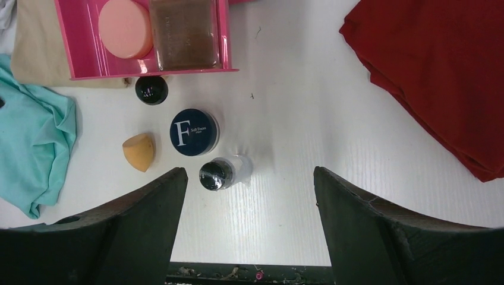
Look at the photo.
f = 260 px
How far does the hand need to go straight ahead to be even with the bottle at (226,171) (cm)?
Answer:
Depth-wise, along the approach, the bottle at (226,171) lies in front of the fingers by 6.2 centimeters.
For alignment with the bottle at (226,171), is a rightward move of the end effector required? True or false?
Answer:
False.
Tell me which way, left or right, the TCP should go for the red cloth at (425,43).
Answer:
Aligning the TCP with the red cloth at (425,43) requires a shift to the right.
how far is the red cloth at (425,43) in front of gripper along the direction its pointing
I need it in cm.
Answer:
Along the gripper's pointing direction, the red cloth at (425,43) lies ahead of the fingertips by 16.6 centimeters.
